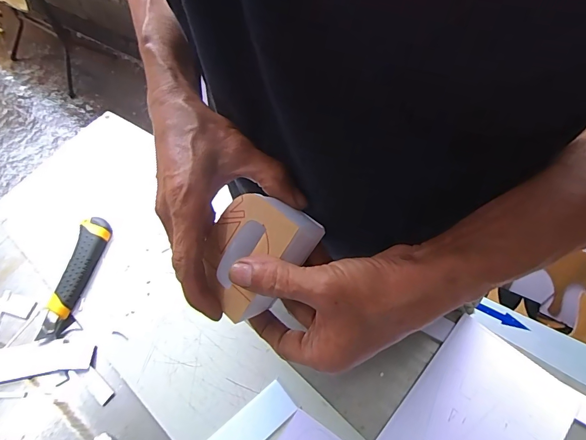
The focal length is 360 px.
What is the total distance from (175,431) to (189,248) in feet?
0.87

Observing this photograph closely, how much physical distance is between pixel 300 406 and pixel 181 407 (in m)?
0.13

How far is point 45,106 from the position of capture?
1696 millimetres

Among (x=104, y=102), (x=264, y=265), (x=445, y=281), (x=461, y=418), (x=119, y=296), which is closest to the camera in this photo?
(x=445, y=281)

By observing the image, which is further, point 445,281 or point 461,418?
point 461,418

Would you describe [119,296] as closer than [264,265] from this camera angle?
No

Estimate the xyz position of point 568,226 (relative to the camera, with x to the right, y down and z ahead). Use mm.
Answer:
(163, 4, 214)

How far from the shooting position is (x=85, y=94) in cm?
170.1

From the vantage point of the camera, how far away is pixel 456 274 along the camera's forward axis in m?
0.20

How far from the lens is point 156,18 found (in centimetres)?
29.0

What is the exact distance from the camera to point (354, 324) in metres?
0.21

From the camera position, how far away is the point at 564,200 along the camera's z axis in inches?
8.84

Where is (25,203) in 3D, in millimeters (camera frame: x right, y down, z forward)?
(-399, -24, 540)

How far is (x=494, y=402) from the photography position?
0.39 m

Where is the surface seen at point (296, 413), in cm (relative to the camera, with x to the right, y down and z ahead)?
(0.4, 20.8, 39.0)

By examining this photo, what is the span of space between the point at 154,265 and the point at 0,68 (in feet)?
6.93

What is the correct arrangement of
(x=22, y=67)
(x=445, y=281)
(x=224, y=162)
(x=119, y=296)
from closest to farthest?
(x=445, y=281) < (x=224, y=162) < (x=119, y=296) < (x=22, y=67)

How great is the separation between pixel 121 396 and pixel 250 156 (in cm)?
33.1

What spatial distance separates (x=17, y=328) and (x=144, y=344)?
0.540 ft

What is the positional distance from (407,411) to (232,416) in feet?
0.62

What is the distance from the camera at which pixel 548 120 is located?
0.813ft

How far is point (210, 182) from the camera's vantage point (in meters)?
0.24

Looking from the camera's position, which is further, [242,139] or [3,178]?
[3,178]
